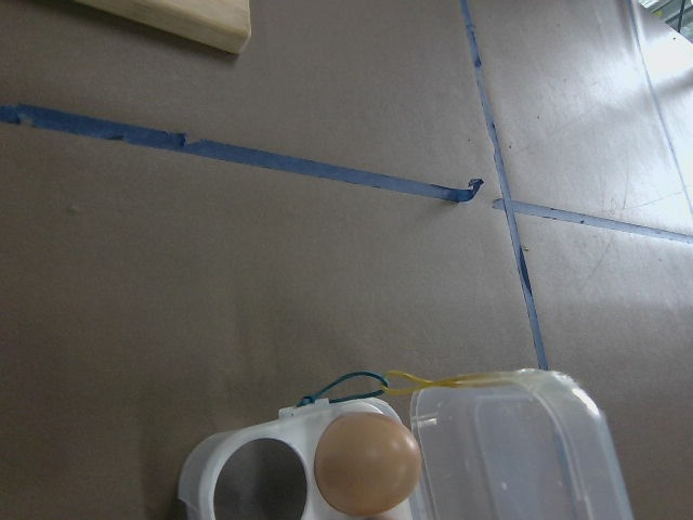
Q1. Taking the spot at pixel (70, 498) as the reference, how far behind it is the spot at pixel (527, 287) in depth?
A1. 214 mm

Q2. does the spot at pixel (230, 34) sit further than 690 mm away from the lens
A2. nope

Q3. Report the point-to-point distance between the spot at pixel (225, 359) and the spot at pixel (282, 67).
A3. 183 mm

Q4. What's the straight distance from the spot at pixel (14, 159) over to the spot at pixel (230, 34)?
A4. 132 mm

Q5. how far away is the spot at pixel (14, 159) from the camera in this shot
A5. 210 mm

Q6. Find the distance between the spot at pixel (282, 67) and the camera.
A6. 313 mm

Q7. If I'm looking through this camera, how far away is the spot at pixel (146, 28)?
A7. 264 mm

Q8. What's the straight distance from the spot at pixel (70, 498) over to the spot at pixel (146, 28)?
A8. 225 mm

